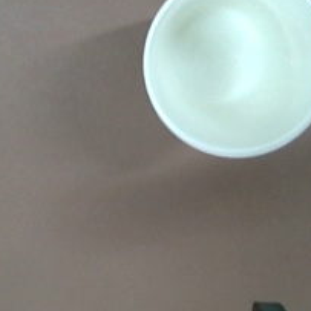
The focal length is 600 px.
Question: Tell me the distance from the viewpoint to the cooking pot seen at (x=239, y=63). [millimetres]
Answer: approx. 321 mm

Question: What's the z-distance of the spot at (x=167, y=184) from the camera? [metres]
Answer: approx. 0.337 m

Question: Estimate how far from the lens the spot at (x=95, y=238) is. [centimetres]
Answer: approx. 34.0 cm

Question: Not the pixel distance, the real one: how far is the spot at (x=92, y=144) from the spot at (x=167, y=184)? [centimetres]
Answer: approx. 4.8 cm

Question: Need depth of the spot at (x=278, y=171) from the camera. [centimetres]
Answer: approx. 33.9 cm

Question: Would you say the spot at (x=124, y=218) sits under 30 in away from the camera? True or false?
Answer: true

